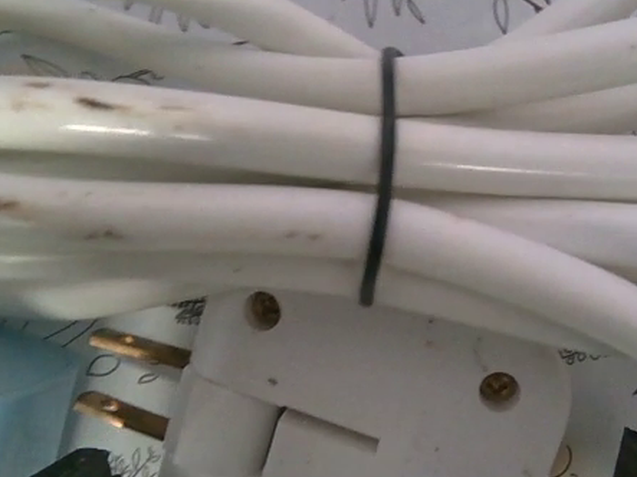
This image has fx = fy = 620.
As the crow flies, the white plug located at (360, 408) to point (560, 99) is 4.9 cm.
Point (479, 174) and point (502, 13) sit about 4.4 cm from each other.
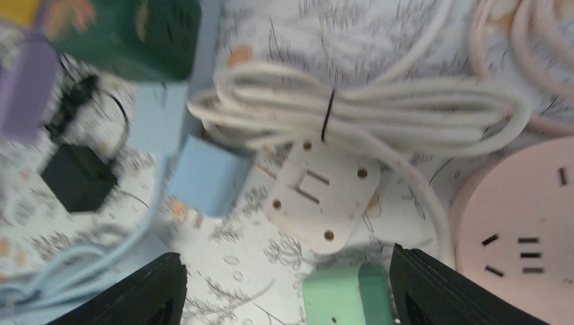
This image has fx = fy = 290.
As the crow flies, the green adapter located at (346, 293) to the white flat plug located at (318, 196) is 5.3 cm.
Point (103, 229) and point (123, 248) sit about 4.9 cm from each other.
